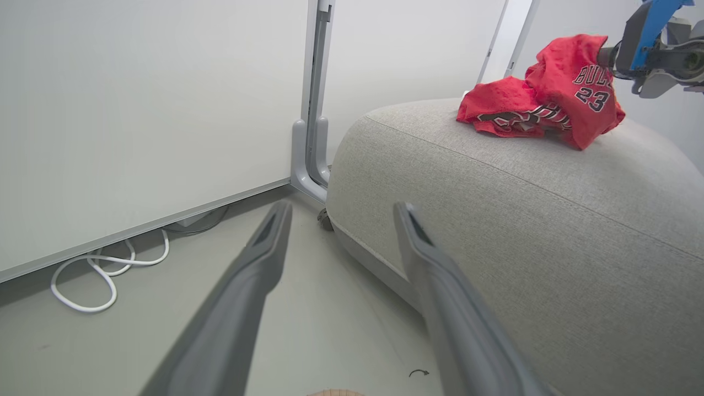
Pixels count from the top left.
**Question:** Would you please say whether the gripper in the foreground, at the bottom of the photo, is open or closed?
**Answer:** The foreground gripper is open, with a gap between its two fingers.

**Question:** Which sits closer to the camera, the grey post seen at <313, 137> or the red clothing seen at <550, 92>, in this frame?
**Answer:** The red clothing, it seems.

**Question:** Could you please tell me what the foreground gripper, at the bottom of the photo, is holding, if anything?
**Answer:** The foreground gripper isn't holding anything between its fingers.

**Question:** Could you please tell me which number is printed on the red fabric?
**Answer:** The number 23

